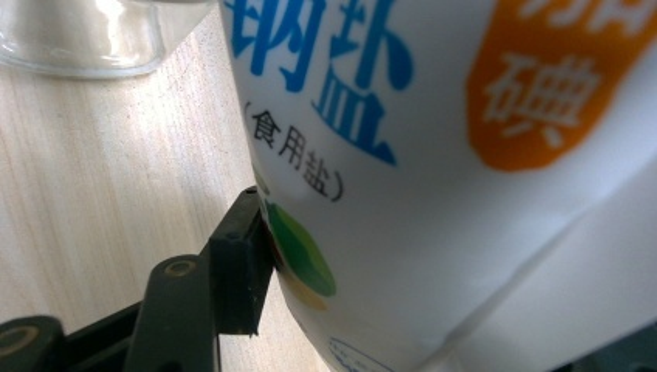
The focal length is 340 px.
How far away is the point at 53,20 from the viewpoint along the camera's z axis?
132 mm

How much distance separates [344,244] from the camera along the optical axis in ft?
0.201

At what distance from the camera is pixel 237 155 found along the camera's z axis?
18.2 centimetres

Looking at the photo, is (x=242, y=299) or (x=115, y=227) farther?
(x=115, y=227)

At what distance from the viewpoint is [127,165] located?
14.4 centimetres

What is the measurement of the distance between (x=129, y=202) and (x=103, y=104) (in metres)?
0.042

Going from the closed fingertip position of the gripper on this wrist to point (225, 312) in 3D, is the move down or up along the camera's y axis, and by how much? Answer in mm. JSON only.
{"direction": "down", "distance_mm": 21}

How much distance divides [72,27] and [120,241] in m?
0.090

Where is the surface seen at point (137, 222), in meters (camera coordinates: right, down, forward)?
(-0.082, 0.015, 0.144)

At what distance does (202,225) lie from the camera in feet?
0.536

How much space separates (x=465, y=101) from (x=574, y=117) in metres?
0.012

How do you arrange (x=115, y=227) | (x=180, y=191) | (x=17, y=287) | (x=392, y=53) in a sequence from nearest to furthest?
(x=392, y=53)
(x=17, y=287)
(x=115, y=227)
(x=180, y=191)

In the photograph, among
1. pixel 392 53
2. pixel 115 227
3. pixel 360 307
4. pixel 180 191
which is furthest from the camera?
pixel 180 191

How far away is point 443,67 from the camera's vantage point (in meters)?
0.041

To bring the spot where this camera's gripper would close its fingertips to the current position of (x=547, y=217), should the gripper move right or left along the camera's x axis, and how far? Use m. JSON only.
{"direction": "right", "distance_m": 0.021}

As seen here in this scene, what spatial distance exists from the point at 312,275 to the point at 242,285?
0.018 meters

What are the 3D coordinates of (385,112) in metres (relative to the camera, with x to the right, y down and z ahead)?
(0.008, -0.010, 0.046)

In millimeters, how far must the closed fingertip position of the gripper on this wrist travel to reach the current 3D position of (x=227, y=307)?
51

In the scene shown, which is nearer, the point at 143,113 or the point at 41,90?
the point at 41,90

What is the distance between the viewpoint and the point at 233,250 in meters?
0.076

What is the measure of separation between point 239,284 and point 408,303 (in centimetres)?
3.9

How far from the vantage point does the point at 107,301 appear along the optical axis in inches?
5.22

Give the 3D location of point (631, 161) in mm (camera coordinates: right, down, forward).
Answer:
(37, -3, 41)

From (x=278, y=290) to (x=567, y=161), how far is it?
16.9cm

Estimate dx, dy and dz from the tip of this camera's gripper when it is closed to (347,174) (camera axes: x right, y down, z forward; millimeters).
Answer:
(-6, -10, -58)

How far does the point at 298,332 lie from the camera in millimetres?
195
